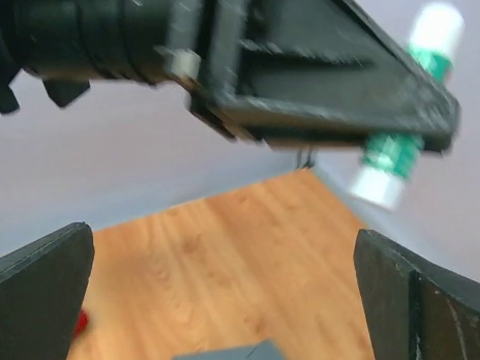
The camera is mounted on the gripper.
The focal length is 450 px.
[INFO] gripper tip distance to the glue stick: 0.068 m.
